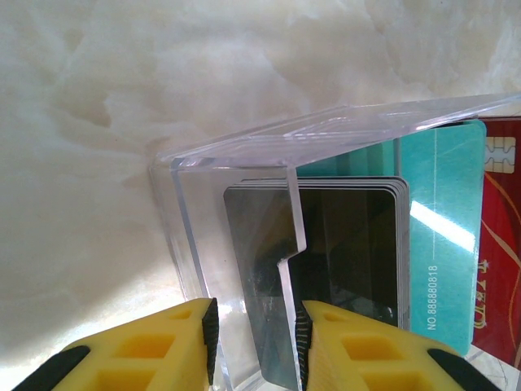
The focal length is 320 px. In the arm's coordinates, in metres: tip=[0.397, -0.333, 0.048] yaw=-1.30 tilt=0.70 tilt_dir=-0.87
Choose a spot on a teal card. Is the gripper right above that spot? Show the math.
Teal card: at (440, 229)
Where the gripper would land: (205, 278)
Gap right in the image ~ 0.055 m
Gap up in the image ~ 0.022 m
Image right, in the arm's axes = (cos(yaw), sin(yaw)) = (cos(-1.30), sin(-1.30)) = (0.267, -0.964)
Image up, in the arm's axes = (-sin(yaw), cos(yaw)) = (0.964, 0.267)
Move = gap right * image right + gap up * image up = 0.055 * (0.267, -0.964) + 0.022 * (0.964, 0.267) = (0.036, -0.047) m
New position = tip + move = (0.397, -0.333) + (0.036, -0.047) = (0.433, -0.380) m
Length of the move = sqrt(0.036**2 + (-0.047)**2) = 0.059 m
Lined up (within 0.02 m)? 0.059 >= 0.02, so no
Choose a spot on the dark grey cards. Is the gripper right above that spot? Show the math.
Dark grey cards: at (350, 245)
Where the gripper would land: (205, 278)
Gap right in the image ~ 0.022 m
Gap up in the image ~ 0.021 m
Image right, in the arm's axes = (cos(yaw), sin(yaw)) = (cos(-1.30), sin(-1.30)) = (0.267, -0.964)
Image up, in the arm's axes = (-sin(yaw), cos(yaw)) = (0.964, 0.267)
Move = gap right * image right + gap up * image up = 0.022 * (0.267, -0.964) + 0.021 * (0.964, 0.267) = (0.026, -0.016) m
New position = tip + move = (0.397, -0.333) + (0.026, -0.016) = (0.423, -0.349) m
Length of the move = sqrt(0.026**2 + (-0.016)**2) = 0.031 m
Lined up (within 0.02 m)? 0.031 >= 0.02, so no
